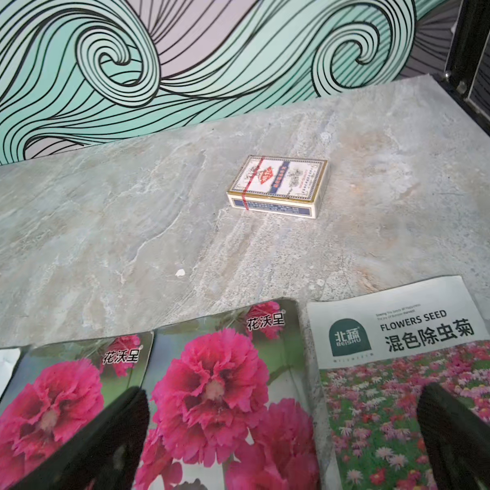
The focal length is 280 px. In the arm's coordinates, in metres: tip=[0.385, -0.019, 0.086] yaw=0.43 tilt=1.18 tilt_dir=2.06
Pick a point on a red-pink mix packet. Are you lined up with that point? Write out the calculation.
Red-pink mix packet: at (384, 400)
Spot straight below the gripper: (296, 438)
Offset right in the image ≈ 0.052 m
Offset up in the image ≈ 0.017 m
Image right, in the arm's axes = (cos(yaw), sin(yaw)) = (cos(0.43), sin(0.43)) = (0.909, 0.417)
Image up, in the arm's axes = (-sin(yaw), cos(yaw)) = (-0.417, 0.909)
Move = offset right × image right + offset up × image up = 0.052 × (0.909, 0.417) + 0.017 × (-0.417, 0.909) = (0.040, 0.037) m
New position = tip + move = (0.385, -0.019) + (0.040, 0.037) = (0.425, 0.018) m
Distance to move = √(0.040² + 0.037²) = 0.054 m
Lined up (within 0.02 m)? 0.054 ≥ 0.02, so no
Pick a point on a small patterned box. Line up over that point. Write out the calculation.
Small patterned box: at (278, 185)
Spot straight below the gripper: (296, 438)
Offset right in the image ≈ -0.008 m
Offset up in the image ≈ 0.186 m
Image right, in the arm's axes = (cos(yaw), sin(yaw)) = (cos(0.43), sin(0.43)) = (0.909, 0.417)
Image up, in the arm's axes = (-sin(yaw), cos(yaw)) = (-0.417, 0.909)
Move = offset right × image right + offset up × image up = -0.008 × (0.909, 0.417) + 0.186 × (-0.417, 0.909) = (-0.085, 0.166) m
New position = tip + move = (0.385, -0.019) + (-0.085, 0.166) = (0.300, 0.147) m
Distance to move = √((-0.085)² + 0.166²) = 0.186 m
Lined up to begin with (within 0.02 m)? 0.186 ≥ 0.02, so no
